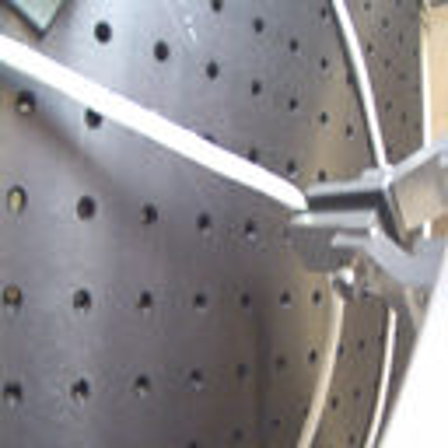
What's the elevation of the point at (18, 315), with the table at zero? 0cm
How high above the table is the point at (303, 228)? 4cm
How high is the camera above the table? 13cm
